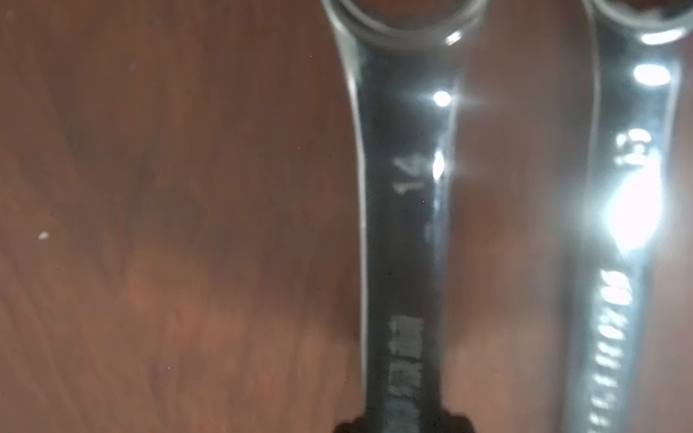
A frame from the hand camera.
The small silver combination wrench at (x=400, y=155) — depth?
~0.085 metres
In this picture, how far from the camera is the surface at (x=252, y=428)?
~0.139 metres
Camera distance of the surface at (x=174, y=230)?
~0.113 metres
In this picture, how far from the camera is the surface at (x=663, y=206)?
~0.085 metres
